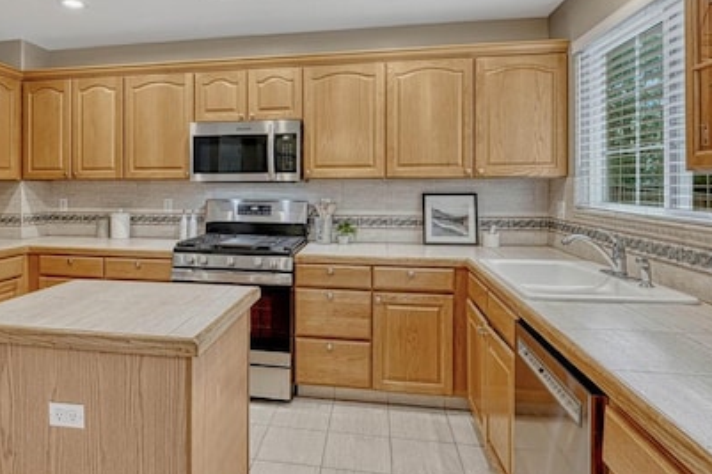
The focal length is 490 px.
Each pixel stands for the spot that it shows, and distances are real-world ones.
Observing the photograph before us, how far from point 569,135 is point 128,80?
9.92 feet

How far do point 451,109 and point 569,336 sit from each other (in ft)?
6.93

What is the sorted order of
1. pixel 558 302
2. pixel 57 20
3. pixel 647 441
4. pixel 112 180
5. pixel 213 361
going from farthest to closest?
pixel 112 180
pixel 57 20
pixel 558 302
pixel 213 361
pixel 647 441

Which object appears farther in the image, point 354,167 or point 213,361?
point 354,167

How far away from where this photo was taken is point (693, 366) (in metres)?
1.30

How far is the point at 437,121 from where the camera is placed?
3.30m

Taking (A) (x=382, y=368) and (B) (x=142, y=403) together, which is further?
(A) (x=382, y=368)

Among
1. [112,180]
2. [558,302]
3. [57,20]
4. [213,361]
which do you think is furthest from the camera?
[112,180]

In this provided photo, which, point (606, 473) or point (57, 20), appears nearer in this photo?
point (606, 473)

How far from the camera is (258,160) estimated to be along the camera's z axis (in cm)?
333

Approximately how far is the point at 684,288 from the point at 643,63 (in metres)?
1.04

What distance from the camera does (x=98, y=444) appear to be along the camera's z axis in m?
1.24

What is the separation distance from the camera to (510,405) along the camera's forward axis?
206 cm

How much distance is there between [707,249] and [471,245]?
66.4 inches

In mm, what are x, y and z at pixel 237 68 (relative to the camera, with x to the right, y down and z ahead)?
(-851, -1199, 3319)

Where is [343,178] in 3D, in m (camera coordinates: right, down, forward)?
(-0.11, -0.42, 3.46)

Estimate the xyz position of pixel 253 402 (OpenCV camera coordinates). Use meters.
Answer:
(-0.67, 1.02, 3.13)

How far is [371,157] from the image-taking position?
334 cm

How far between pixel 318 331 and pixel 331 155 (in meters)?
1.17

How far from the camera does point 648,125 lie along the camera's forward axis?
2.41 metres

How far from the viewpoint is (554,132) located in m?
3.28

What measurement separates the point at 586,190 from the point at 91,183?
356 cm

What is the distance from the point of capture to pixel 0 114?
10.4 ft
